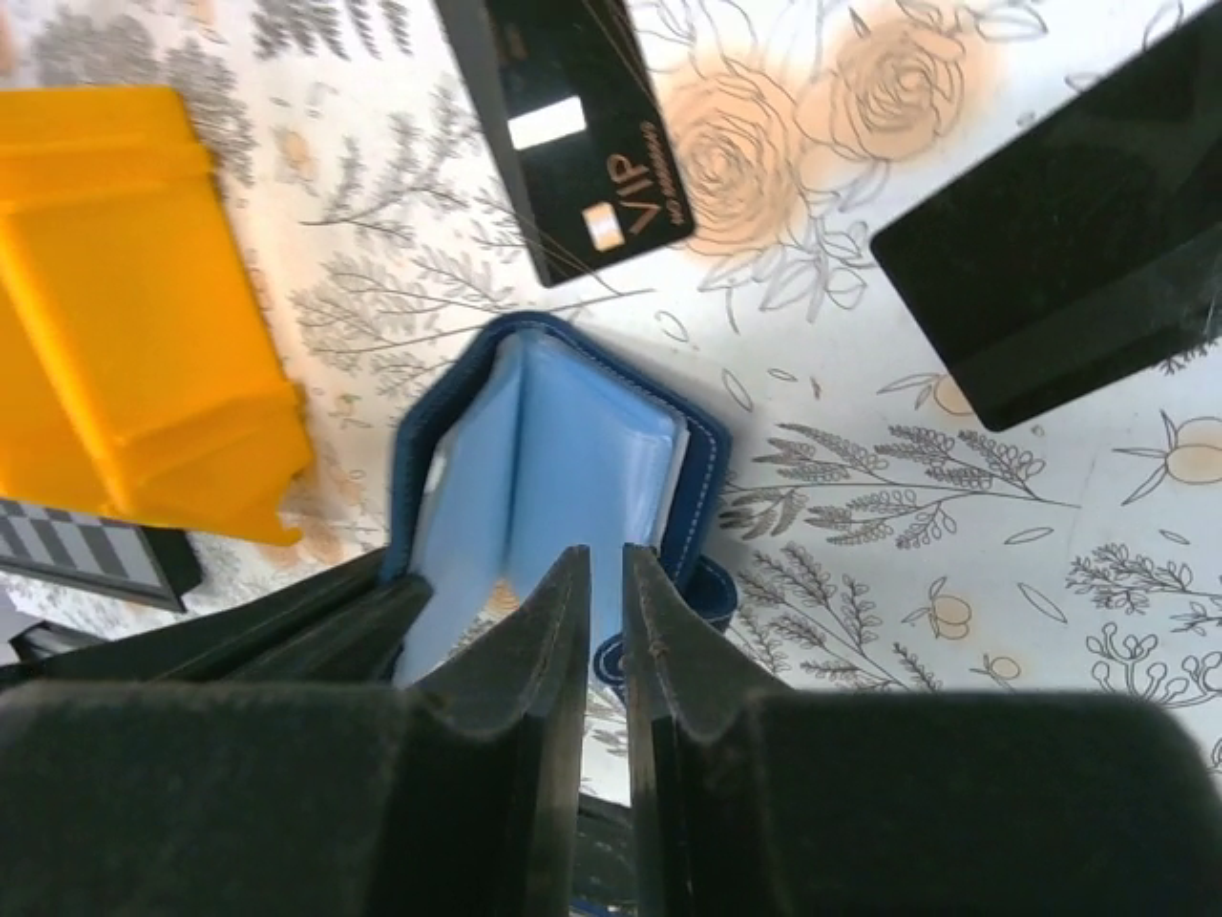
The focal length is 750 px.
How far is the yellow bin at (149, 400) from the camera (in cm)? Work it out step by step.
Actual size ≈ 15.2 cm
Opposite edges: (155, 88), (155, 524)
Size in the image = 524 - 88 = 436 px
Depth = focal length × actual size / size in the image = 750 × 15.2 / 436 = 26.1 cm
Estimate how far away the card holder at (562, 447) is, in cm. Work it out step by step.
Actual size ≈ 8.4 cm
Opposite edges: (391, 497), (714, 502)
Size in the image = √((714 - 391)² + (502 - 497)²) = 323 px
Depth = focal length × actual size / size in the image = 750 × 8.4 / 323 = 19.5 cm
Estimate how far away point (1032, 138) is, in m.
0.14
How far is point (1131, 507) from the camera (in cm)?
16.3
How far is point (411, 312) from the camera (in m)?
0.25
